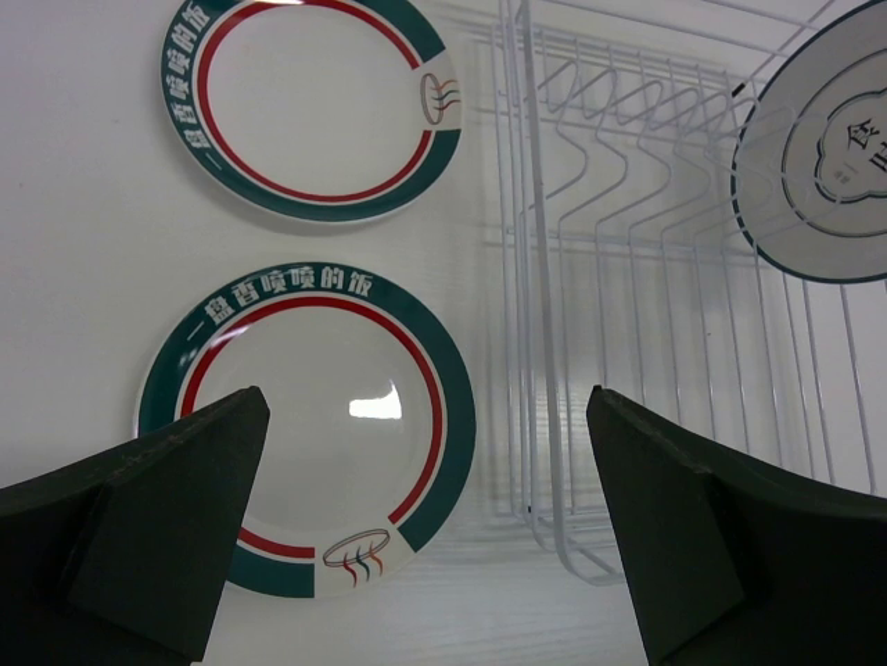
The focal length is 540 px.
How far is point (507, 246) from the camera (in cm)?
40.6
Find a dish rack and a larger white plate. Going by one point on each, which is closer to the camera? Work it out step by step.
Dish rack: pixel (639, 292), depth ≈ 43.3 cm
Larger white plate: pixel (358, 371), depth ≈ 35.3 cm
Comparison: 35.3 < 43.3
Closer: larger white plate
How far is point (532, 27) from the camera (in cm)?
45.3
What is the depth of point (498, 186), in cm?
41.4
